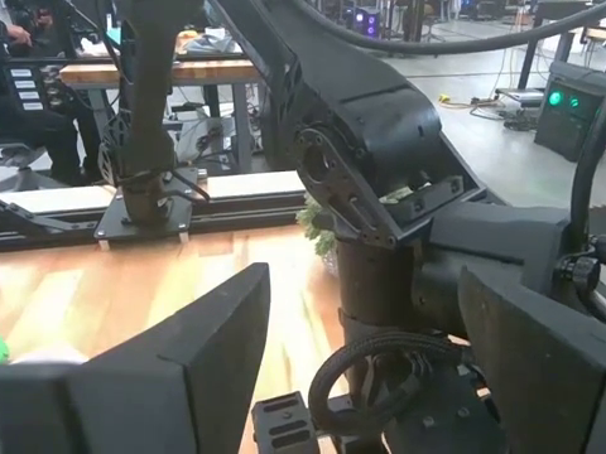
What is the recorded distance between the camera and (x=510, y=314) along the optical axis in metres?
0.080

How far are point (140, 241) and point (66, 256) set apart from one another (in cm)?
9.7

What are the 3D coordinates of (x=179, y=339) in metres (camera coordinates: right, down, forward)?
(-0.020, 0.018, 0.066)

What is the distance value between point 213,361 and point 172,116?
381.0 cm

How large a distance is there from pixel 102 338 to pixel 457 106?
4.430m

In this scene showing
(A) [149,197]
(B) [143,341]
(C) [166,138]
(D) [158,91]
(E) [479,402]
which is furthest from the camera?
(A) [149,197]

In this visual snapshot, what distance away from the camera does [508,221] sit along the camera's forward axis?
17.0cm

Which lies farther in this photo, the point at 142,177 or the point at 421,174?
the point at 142,177

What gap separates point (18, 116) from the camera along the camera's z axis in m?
1.805

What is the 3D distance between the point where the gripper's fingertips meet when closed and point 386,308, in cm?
12.1

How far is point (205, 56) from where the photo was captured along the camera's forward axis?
1.780 m

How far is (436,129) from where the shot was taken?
219 millimetres

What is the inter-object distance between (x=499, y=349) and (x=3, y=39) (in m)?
2.168

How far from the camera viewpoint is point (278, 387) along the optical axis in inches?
15.08

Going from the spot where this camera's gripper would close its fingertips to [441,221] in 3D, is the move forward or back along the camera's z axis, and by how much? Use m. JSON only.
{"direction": "forward", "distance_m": 0.085}

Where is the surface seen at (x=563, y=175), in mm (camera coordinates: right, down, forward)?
(1860, -365, 2787)

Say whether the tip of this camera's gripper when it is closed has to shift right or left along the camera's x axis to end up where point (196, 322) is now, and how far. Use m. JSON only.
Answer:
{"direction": "left", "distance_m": 0.035}

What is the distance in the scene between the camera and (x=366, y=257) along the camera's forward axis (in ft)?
0.710

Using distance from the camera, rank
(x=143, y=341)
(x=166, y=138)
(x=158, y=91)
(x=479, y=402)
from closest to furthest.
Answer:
(x=143, y=341)
(x=479, y=402)
(x=158, y=91)
(x=166, y=138)

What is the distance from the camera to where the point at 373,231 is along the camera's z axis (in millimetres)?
195

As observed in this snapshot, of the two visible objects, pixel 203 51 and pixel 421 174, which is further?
pixel 203 51

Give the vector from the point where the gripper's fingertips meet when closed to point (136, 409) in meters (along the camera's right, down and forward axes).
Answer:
(-0.035, 0.002, -0.063)

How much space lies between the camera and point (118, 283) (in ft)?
1.707

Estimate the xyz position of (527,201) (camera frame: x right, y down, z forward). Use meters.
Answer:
(1.408, -0.163, 2.472)

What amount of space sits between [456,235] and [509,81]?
16.154 feet
